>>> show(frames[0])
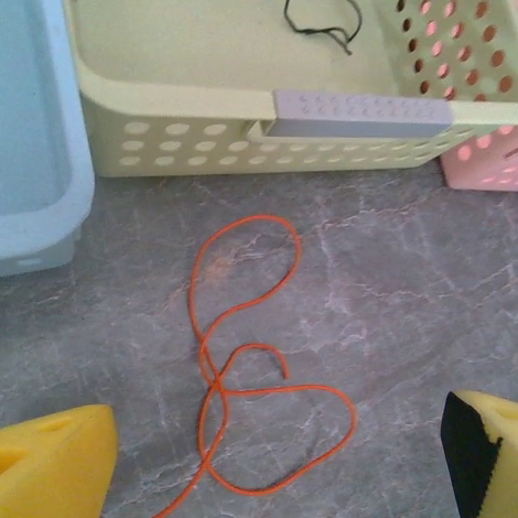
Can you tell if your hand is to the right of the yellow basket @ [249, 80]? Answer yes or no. Yes
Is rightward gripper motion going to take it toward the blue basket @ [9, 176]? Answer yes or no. No
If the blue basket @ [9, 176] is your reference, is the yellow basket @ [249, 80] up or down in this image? up
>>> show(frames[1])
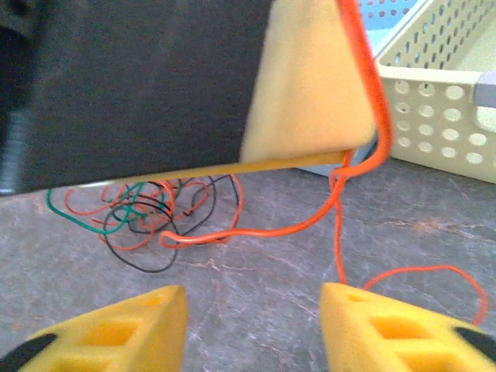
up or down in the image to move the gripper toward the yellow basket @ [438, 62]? up
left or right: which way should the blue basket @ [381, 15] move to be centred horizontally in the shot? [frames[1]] left
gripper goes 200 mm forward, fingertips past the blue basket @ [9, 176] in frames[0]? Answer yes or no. Yes
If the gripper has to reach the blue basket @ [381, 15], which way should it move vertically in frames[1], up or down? up
